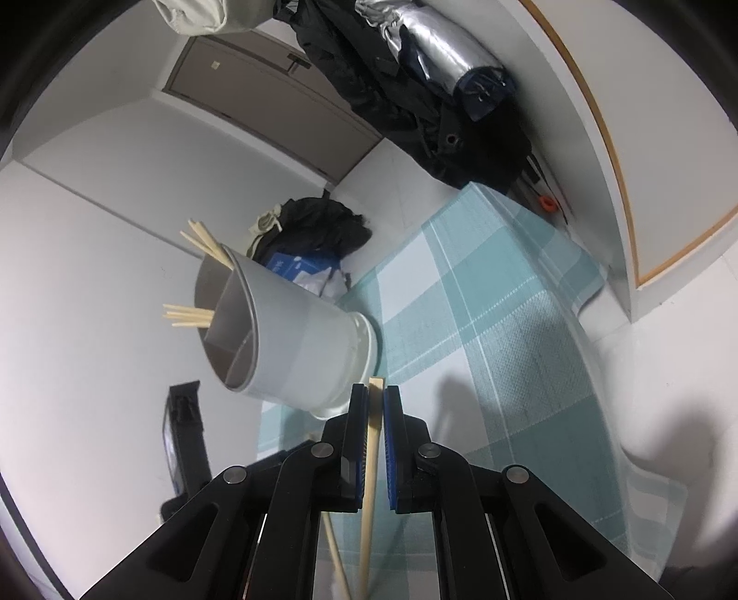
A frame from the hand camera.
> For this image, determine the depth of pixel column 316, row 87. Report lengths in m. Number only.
1.65
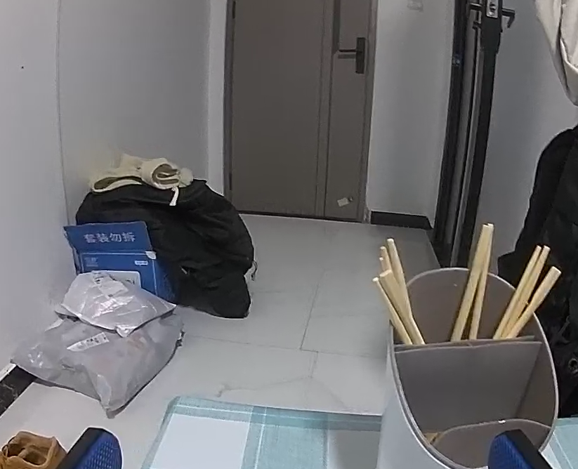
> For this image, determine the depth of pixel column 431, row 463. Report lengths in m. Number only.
0.20
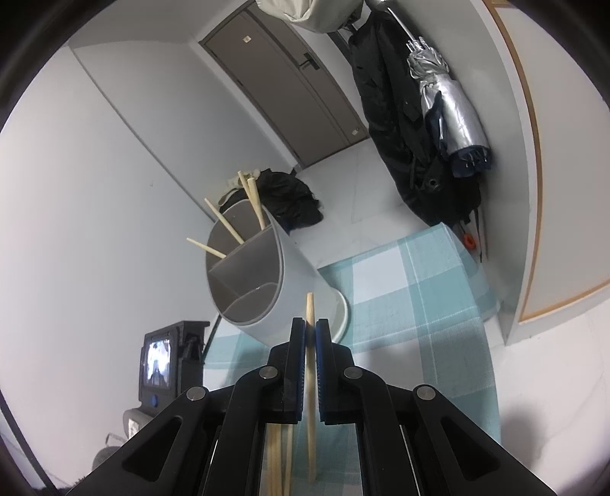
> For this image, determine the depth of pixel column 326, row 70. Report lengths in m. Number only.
1.67
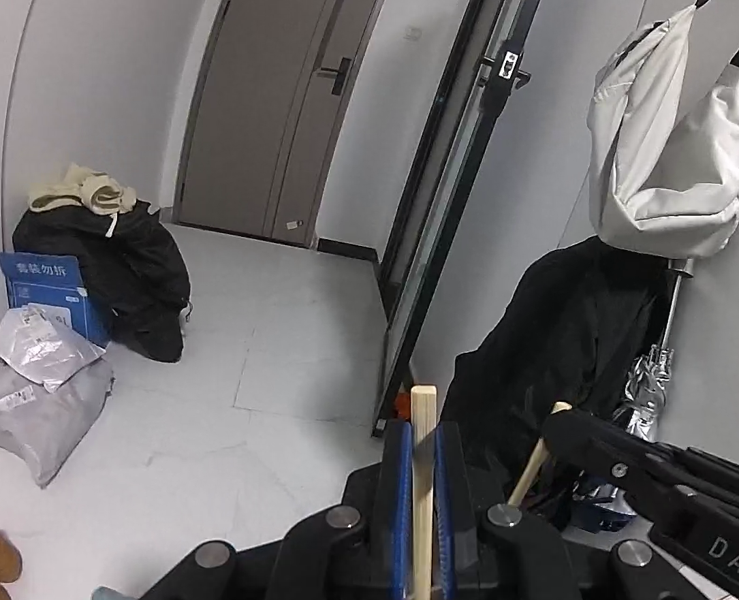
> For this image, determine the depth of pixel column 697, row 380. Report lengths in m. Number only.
0.36
